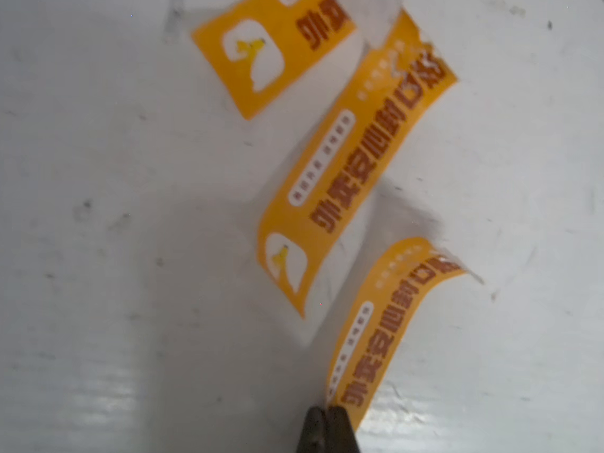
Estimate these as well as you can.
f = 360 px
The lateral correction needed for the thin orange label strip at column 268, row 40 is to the left.
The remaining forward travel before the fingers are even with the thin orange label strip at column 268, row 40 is 2.8 centimeters.
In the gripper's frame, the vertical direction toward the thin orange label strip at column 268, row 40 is up.
